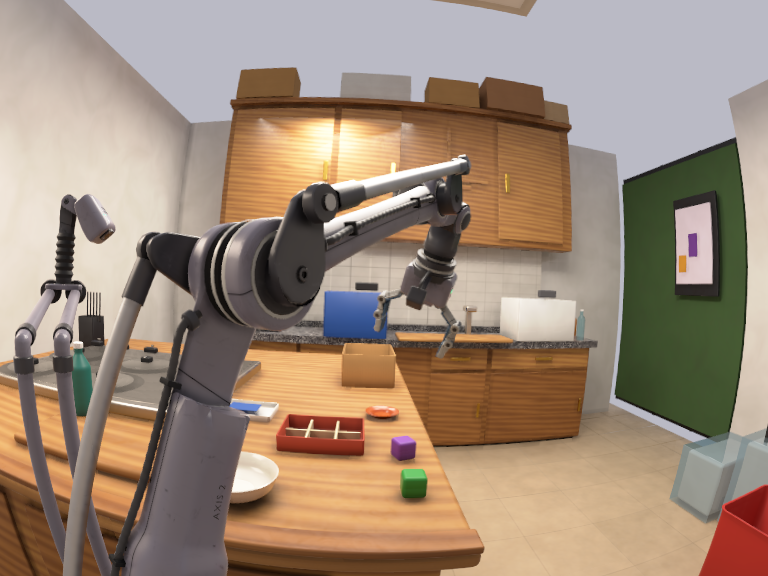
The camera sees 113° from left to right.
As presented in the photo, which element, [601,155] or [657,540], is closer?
[657,540]

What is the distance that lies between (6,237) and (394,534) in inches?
88.23

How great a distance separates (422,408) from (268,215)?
2062 millimetres

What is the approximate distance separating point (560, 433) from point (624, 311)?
1.633 metres

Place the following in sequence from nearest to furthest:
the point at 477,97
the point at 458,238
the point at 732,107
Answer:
the point at 458,238 < the point at 732,107 < the point at 477,97

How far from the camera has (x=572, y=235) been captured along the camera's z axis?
3.742 metres

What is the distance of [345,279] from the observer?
351.7 centimetres

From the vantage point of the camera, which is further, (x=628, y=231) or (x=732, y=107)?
(x=628, y=231)

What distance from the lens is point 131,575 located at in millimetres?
157

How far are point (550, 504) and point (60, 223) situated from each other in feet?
8.669

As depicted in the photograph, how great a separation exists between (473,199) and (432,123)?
0.794 metres

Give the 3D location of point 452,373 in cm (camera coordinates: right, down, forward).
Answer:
(54.3, 67.7, 300.9)

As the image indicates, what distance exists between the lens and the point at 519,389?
9.970ft

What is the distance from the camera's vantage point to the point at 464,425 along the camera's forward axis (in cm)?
301.5

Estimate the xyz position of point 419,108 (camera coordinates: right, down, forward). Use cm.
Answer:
(32.4, -163.6, 329.1)

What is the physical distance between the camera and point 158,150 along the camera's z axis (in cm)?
294.4

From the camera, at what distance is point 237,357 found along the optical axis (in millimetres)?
259

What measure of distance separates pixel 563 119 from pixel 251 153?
2.994 meters

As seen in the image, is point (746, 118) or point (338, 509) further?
point (746, 118)

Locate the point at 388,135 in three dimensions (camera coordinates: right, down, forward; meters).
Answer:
(0.040, -1.346, 3.265)

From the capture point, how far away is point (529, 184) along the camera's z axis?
3.341m

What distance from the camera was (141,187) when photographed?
2.752 metres

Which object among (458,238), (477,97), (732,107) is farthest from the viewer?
(477,97)
